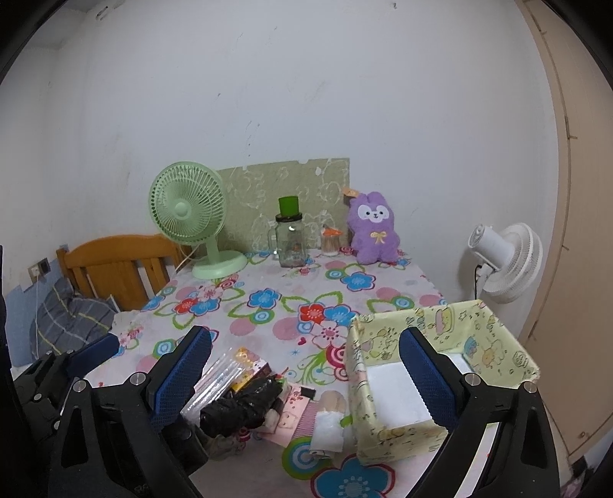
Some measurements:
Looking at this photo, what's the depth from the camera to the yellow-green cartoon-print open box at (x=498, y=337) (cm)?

~20.1 cm.

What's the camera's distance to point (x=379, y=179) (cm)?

~67.8 cm.

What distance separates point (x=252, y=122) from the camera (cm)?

~61.6 cm.

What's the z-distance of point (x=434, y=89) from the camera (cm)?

~53.3 cm.

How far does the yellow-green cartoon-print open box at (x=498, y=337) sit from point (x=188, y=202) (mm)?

~623 mm.

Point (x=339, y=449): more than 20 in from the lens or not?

No.

